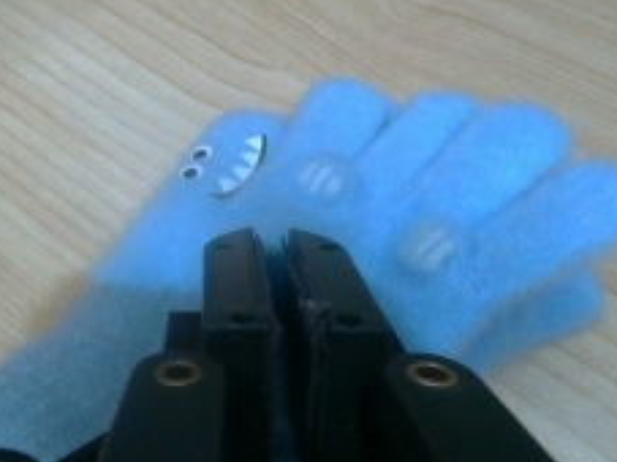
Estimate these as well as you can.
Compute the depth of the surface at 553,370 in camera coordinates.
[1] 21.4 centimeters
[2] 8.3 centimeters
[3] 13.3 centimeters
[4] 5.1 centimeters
[3] 13.3 centimeters
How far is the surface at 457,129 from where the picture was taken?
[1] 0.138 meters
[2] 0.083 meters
[1] 0.138 meters
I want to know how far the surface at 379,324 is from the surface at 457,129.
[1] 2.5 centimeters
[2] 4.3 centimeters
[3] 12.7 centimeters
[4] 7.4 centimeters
[4] 7.4 centimeters
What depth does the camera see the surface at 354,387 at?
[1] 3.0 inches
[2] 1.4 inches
[1] 3.0 inches
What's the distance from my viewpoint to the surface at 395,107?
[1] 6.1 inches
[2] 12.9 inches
[1] 6.1 inches
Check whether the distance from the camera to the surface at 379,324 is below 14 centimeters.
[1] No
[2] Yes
[2] Yes
